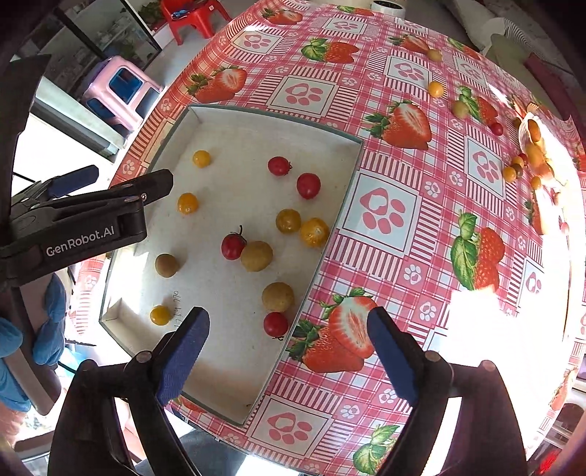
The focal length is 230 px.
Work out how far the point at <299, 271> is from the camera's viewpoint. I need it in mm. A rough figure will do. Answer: 201 mm
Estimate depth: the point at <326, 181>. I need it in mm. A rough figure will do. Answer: 209 mm
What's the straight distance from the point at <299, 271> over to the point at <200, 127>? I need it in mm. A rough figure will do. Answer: 215 mm
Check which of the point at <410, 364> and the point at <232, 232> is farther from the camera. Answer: the point at <232, 232>
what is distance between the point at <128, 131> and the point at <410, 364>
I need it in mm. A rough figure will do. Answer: 1607 mm
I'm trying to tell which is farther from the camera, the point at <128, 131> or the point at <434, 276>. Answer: the point at <128, 131>
